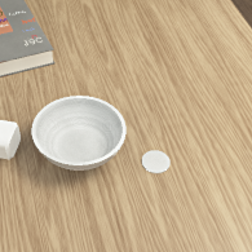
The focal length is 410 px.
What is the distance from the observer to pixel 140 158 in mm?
369

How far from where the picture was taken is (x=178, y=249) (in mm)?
309

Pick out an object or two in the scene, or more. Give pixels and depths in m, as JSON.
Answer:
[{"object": "coin", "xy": [155, 162], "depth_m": 0.365}, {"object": "bowl", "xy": [79, 132], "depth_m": 0.381}]

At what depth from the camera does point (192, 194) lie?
346 mm

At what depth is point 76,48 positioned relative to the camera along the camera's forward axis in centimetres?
47.2
